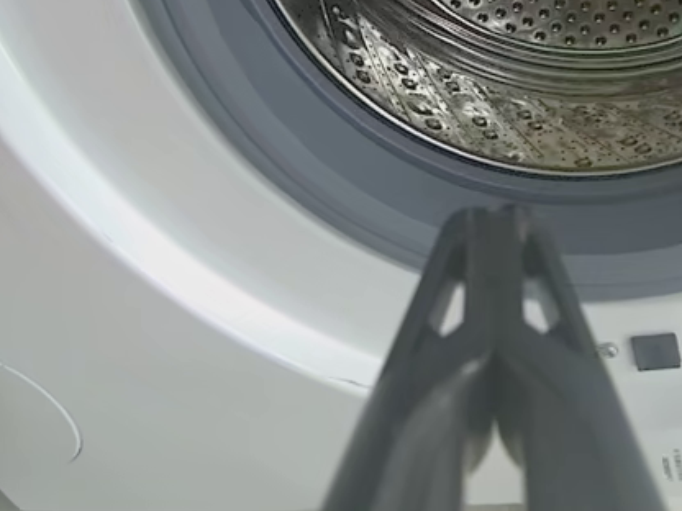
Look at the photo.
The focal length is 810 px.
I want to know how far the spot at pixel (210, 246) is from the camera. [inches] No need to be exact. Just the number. 17
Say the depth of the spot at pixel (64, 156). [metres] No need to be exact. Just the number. 0.40
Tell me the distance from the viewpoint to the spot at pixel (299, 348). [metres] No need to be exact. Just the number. 0.43
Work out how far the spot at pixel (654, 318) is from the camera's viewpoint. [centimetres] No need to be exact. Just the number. 37
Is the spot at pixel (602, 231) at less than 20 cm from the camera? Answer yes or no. no
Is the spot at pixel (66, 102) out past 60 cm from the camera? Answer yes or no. no
